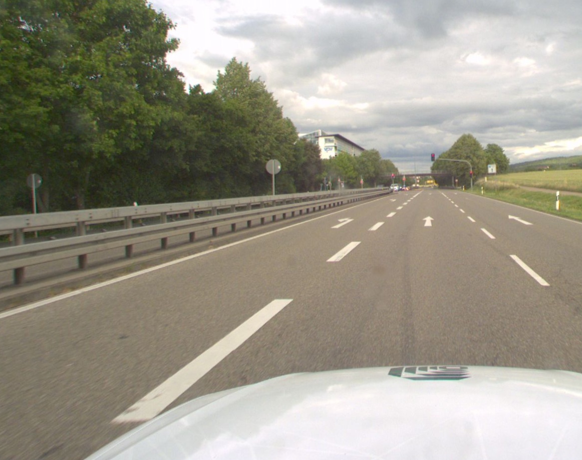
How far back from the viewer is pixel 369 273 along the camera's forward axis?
8.14 metres

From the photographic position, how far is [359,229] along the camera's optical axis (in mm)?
16225

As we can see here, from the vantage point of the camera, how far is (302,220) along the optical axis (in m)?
21.1

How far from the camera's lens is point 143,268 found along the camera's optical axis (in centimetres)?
1029

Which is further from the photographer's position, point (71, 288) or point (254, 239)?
point (254, 239)

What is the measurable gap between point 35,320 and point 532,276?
257 inches

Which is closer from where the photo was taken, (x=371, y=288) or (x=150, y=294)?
(x=371, y=288)

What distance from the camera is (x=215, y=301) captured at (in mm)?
6957

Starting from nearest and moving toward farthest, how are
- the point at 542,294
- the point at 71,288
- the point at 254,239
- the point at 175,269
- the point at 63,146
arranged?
the point at 542,294 → the point at 71,288 → the point at 175,269 → the point at 254,239 → the point at 63,146

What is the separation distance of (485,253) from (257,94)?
141 feet

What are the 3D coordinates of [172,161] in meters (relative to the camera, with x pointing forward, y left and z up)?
(33.81, 7.05, 4.42)

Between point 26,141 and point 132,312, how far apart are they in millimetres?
20772

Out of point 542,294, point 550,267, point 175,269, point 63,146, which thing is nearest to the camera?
point 542,294

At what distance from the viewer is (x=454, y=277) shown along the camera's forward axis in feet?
24.6

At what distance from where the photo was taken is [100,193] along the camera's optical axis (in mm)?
31170

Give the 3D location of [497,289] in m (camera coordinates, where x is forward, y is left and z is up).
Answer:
(6.30, -2.82, -0.85)

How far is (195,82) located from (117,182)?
15.0 m

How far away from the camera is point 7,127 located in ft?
73.4

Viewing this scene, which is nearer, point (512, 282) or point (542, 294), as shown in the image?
point (542, 294)

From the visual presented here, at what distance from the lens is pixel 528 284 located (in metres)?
6.44

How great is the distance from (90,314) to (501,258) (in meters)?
6.62

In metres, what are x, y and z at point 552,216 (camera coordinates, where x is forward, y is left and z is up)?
(18.19, -10.72, 0.42)

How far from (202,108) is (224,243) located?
3137cm
